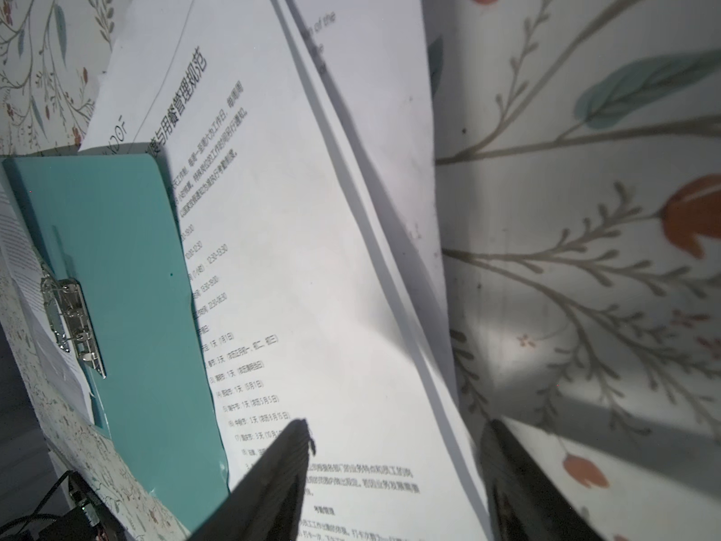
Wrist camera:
- Lateral shift needed to align the end effector with the teal folder?
- 21.6 centimetres to the left
- Lateral shift needed to align the end effector with the sheet @ 317,346?
- 3.3 centimetres to the left
- Lateral shift needed to align the end effector with the metal clip?
- 31.9 centimetres to the left
- Would a 8.7 centimetres advance of the TCP along its approach vector fall short of the teal folder?
- Yes
- Compute the distance along the gripper's forward axis from the finger tips to the metal clip.
- Roughly 19.0 centimetres
- How far ahead, along the approach direction, is the sheet @ 317,346 from the gripper fingers?
- Roughly 4.3 centimetres
